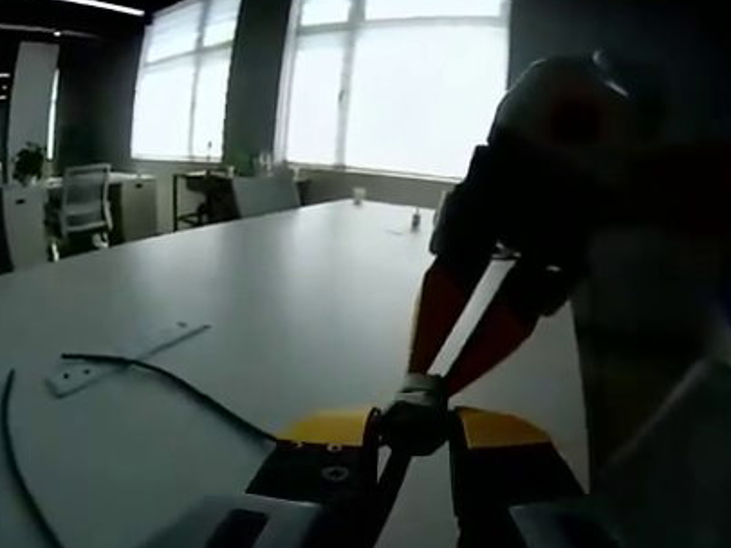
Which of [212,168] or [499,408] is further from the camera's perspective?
[212,168]

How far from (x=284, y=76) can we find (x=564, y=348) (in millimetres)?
3113

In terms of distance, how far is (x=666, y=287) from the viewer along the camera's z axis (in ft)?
6.309

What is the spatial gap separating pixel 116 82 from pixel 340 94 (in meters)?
4.133

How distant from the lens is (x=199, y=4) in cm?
334.3

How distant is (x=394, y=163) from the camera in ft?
8.742

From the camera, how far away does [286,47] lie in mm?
2812

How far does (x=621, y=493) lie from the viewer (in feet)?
0.807

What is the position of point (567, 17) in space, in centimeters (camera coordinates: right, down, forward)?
(123.9, -161.2, 175.4)

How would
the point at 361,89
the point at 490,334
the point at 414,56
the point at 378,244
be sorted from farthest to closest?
the point at 361,89, the point at 414,56, the point at 378,244, the point at 490,334

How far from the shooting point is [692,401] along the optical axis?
220mm

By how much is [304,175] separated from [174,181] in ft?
4.472

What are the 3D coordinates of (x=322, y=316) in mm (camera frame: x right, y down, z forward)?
(-77, 76, 676)

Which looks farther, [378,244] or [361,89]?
[361,89]

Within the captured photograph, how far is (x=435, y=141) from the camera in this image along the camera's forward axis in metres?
2.474

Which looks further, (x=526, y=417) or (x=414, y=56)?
(x=414, y=56)

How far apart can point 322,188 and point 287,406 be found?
8.736 feet

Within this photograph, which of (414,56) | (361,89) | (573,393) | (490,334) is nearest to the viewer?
(490,334)

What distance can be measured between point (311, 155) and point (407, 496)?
117.19 inches

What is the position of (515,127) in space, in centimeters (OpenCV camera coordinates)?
(7.4, -7.3, 17.0)

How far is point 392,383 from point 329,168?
2.590 metres

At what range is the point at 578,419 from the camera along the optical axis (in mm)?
389

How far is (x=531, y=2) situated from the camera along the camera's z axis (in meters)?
1.837
